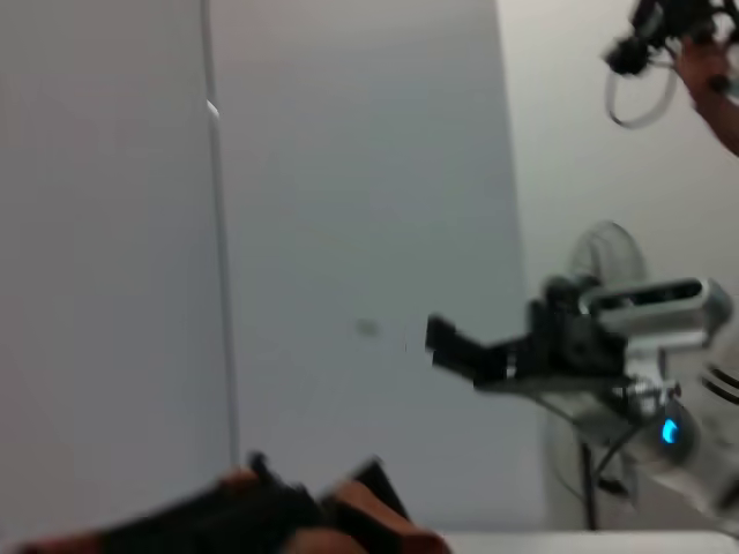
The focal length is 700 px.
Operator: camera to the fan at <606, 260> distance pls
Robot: It's 2600 millimetres away.
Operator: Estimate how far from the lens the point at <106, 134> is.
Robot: Maybe 768 millimetres.
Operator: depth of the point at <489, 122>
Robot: Its depth is about 888 millimetres.
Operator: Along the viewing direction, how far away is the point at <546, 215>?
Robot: Maybe 2645 millimetres.
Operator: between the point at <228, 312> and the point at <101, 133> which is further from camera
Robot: The point at <228, 312> is further away.
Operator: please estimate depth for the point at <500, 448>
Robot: 873 millimetres from the camera.
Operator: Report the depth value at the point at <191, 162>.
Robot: Somewhere near 929 millimetres.
